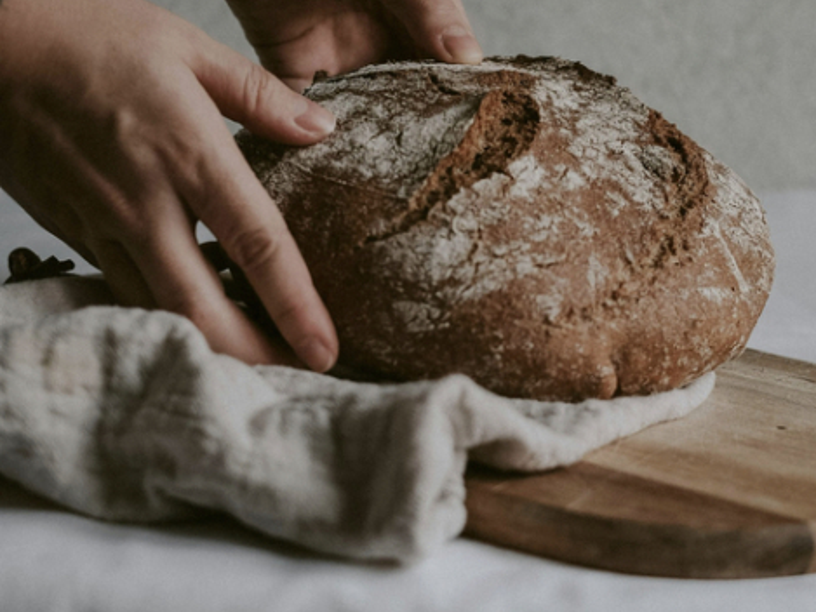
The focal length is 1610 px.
what depth is the bread crust at
Measure in centimeters. Tell me briefly.
57.1 cm.
what depth is pixel (486, 501) at
Measure in centimeters. Tell me briefly.
51.4 cm.
what depth is pixel (183, 61) at
Measure in centimeters. Tell me briefly.
57.1 cm.
what depth is pixel (383, 430) at
Measure in centimeters. Tell me briefly.
49.8 cm.
